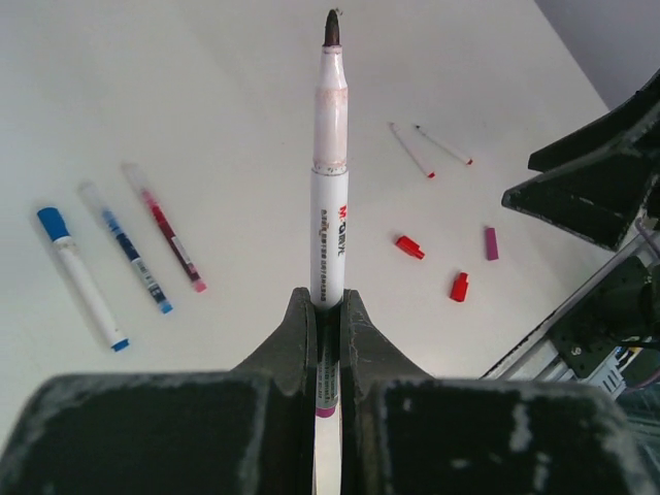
### Of the spot at (532, 80) and the spot at (429, 199), which one is farther from the camera? Format: JSON
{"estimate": "spot at (532, 80)"}

### For this image, is the spot at (62, 165) less than 200 millimeters away from the camera? Format: JSON
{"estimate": false}

### Depth to the spot at (166, 43), please. (Unit: millimetres) Format: JSON
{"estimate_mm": 440}

### distance camera the spot at (296, 241)
(Unit: millimetres) Format: JSON
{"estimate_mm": 429}

### The spot at (287, 178) is how far from the camera, in millimetres? Format: JSON
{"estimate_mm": 443}

### How far away from the viewer does the spot at (457, 250) sit, in millimetres? Format: JSON
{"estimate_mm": 485}

### In the actual world, the spot at (166, 43) is how far from the spot at (296, 241), in millimetres? Format: JSON
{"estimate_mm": 264}

